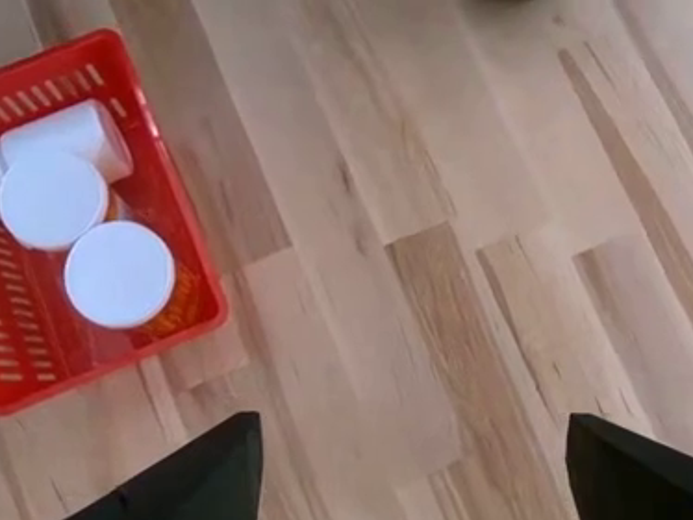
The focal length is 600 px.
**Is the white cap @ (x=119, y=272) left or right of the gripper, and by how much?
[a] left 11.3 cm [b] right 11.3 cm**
a

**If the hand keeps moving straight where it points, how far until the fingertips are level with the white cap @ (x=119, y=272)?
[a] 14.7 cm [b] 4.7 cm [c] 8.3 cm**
a

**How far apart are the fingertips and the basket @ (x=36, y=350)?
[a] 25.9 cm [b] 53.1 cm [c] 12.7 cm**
a

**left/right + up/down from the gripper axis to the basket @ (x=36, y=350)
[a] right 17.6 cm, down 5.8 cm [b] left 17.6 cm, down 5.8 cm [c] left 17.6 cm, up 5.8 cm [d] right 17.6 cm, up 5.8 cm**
b

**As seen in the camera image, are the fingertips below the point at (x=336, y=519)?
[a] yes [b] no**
b

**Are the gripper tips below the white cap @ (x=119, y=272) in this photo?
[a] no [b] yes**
b

